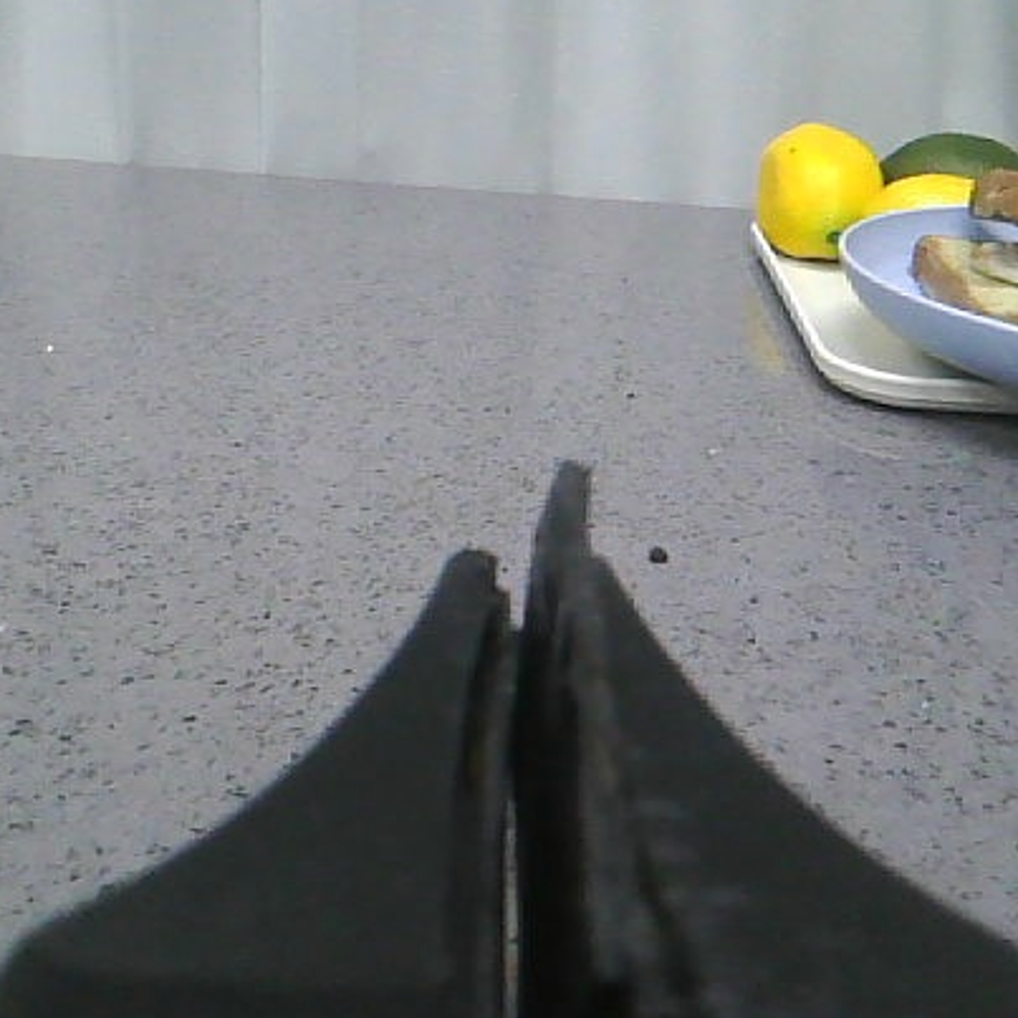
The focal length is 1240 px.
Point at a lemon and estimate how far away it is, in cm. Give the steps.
Pixel: (822, 170)
Edges: (774, 245), (846, 132)
Span in pixels = √((846 - 774)² + (245 - 132)²) = 134 px
True span ≈ 6.8 cm
Depth = focal length · true span / span in pixels = 1240 · 6.8 / 134 = 62.9 cm
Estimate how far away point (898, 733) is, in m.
0.272
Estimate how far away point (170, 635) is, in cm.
29.4
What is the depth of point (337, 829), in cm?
7.1
